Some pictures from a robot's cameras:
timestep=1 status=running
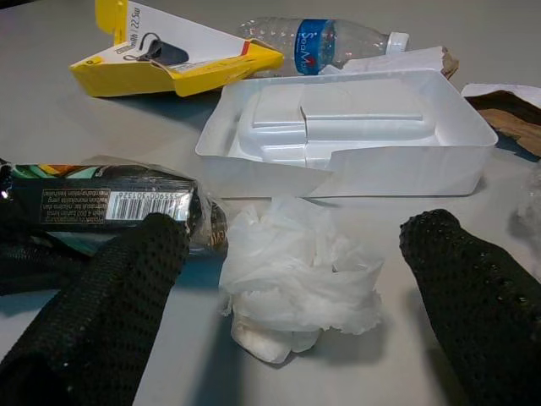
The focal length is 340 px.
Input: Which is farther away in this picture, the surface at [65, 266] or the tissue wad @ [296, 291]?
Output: the surface at [65, 266]
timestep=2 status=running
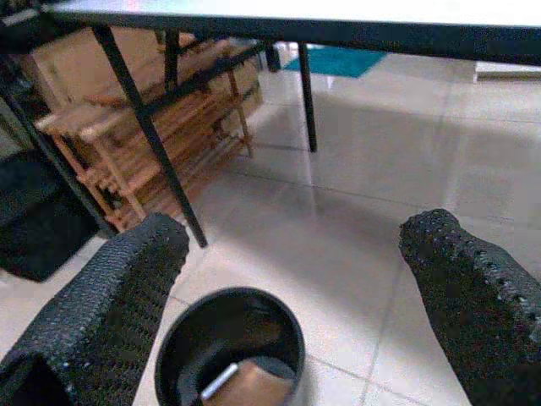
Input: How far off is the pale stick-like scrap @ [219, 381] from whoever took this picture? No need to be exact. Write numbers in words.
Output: seventy-one centimetres
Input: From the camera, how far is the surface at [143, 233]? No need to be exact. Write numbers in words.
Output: eight centimetres
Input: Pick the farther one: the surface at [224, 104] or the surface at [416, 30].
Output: the surface at [224, 104]
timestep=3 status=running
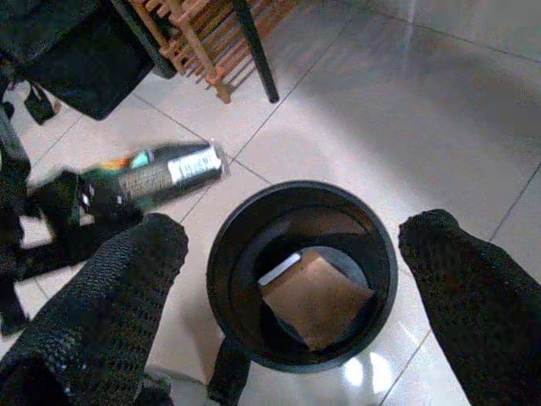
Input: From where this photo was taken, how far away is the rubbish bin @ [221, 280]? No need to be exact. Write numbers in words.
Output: fifty centimetres
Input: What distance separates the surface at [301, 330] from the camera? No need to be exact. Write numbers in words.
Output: sixty-one centimetres
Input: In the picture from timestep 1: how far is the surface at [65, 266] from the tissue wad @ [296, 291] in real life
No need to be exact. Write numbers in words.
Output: nine centimetres
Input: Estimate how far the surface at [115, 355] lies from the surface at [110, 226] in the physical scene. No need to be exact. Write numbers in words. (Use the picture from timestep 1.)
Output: seven centimetres
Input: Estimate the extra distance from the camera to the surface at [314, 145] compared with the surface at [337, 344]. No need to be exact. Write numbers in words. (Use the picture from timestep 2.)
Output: fifty-two centimetres
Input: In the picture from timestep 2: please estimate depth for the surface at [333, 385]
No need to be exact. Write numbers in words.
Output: seventy-three centimetres
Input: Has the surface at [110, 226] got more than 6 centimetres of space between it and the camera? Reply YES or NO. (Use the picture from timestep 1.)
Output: YES
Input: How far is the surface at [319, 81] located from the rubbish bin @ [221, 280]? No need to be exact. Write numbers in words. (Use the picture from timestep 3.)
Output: fifty-six centimetres
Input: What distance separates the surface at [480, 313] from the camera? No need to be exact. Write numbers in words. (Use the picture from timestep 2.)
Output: seven centimetres
